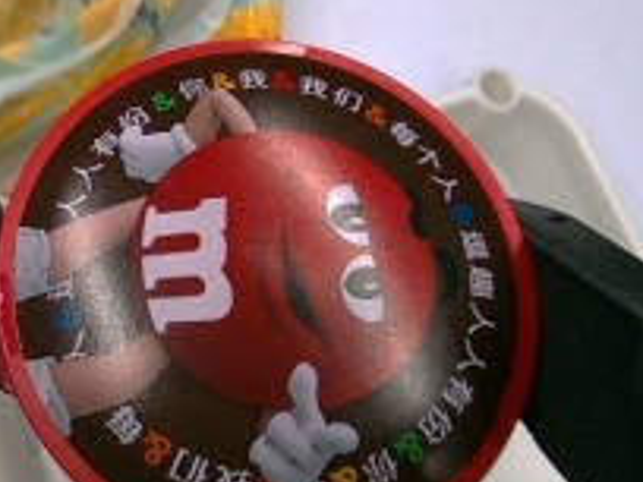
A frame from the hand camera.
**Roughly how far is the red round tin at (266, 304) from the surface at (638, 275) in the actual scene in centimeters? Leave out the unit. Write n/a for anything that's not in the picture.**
4.0

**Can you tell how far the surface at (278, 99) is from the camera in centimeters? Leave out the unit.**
8.5

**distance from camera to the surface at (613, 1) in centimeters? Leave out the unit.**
33.0

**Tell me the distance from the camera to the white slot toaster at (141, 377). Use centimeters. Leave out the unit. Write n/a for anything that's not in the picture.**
n/a

